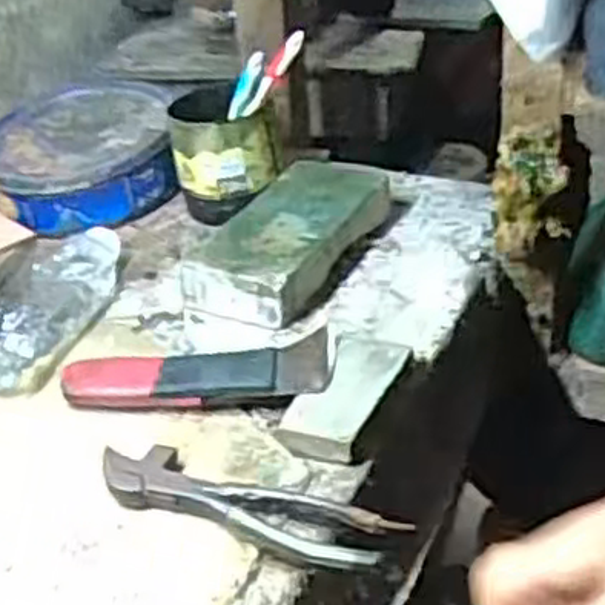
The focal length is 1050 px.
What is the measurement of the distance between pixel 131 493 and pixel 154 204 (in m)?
0.352

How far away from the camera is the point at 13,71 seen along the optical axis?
1.182 metres

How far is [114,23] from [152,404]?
0.760 metres

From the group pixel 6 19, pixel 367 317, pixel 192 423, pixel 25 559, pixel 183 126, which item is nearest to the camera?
pixel 25 559

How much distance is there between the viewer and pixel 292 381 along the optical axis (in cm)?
66.0

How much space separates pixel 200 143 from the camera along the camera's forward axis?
2.724 feet

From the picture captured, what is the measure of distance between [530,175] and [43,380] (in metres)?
0.369

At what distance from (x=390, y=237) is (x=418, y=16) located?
48.4 cm

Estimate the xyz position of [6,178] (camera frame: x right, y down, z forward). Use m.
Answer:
(-0.253, -0.106, 0.877)

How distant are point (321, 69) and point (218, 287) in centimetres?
45.4

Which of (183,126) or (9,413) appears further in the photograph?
(183,126)

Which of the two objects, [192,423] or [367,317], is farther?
[367,317]

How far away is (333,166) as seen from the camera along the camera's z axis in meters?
0.884

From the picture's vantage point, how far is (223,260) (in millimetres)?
752

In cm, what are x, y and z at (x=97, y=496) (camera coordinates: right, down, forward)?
(-11.9, 11.2, 60.2)

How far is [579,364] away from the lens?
82.7cm

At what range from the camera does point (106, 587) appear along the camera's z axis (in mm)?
561

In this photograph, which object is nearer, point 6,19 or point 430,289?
point 430,289

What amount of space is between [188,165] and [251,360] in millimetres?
238

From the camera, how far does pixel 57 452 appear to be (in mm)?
654

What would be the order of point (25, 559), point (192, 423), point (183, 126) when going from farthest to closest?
point (183, 126) > point (192, 423) > point (25, 559)

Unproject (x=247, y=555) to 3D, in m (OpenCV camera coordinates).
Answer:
(-0.029, 0.134, 0.558)

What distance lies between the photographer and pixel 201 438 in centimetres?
64.7
